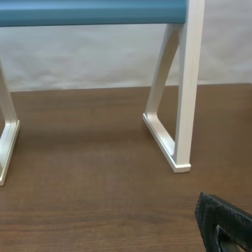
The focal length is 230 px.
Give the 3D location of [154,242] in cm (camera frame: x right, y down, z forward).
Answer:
(3.3, 13.4, 27.0)

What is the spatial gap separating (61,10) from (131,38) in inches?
13.73

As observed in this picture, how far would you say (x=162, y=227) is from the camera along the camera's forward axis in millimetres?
288

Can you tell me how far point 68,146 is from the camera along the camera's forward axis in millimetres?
406

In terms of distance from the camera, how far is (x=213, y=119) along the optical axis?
1.721 feet

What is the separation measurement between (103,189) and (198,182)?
0.14 meters

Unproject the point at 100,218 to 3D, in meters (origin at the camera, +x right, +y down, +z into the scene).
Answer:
(-0.033, 0.117, 0.289)

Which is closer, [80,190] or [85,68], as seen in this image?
[80,190]

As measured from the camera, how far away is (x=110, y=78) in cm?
63.0

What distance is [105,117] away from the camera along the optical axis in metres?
0.50

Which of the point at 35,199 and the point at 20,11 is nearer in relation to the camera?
the point at 20,11

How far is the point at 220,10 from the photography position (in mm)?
617

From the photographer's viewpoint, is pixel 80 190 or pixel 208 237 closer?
pixel 208 237

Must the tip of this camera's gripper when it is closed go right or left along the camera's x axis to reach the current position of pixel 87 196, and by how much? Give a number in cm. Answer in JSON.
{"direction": "left", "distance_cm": 3.9}

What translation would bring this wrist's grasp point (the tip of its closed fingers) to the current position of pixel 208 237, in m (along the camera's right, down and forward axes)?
(0.048, 0.015, 0.001)

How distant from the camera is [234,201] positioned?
0.33 meters

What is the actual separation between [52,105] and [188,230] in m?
0.39

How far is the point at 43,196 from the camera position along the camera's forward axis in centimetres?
30.6

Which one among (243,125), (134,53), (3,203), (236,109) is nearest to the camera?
(3,203)

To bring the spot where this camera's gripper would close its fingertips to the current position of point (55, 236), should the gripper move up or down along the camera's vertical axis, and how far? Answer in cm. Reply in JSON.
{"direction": "down", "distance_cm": 10.0}

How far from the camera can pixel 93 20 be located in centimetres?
28.0

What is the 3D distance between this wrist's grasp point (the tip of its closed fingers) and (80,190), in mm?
238

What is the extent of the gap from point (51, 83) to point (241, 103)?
47.9cm

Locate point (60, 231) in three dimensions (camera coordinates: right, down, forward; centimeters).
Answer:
(-7.9, 12.7, 26.6)

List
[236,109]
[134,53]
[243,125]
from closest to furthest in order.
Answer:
[243,125]
[236,109]
[134,53]

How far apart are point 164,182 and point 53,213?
0.17m

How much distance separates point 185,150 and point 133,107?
0.714 feet
